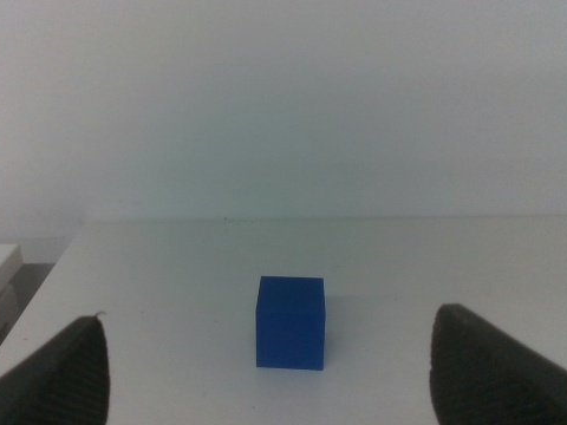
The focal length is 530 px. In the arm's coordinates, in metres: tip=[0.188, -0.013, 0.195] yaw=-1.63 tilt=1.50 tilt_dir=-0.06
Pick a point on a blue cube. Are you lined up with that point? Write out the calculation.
Blue cube: at (289, 321)
Going straight down, the gripper lands: below the picture
Gap right in the picture ≈ 0.027 m
Gap up in the picture ≈ 0.219 m
Picture right, in the arm's axes = (cos(yaw), sin(yaw)) = (cos(-1.63), sin(-1.63)) = (-0.059, -0.998)
Picture up, in the arm's axes = (-sin(yaw), cos(yaw)) = (0.998, -0.059)
Move = gap right × picture right + gap up × picture up = 0.027 × (-0.059, -0.998) + 0.219 × (0.998, -0.059) = (0.217, -0.040) m
New position = tip + move = (0.188, -0.013) + (0.217, -0.040) = (0.405, -0.053) m
Length of the move = √(0.217² + (-0.040)²) = 0.221 m
Lined up (within 0.02 m)? 0.221 ≥ 0.02, so no
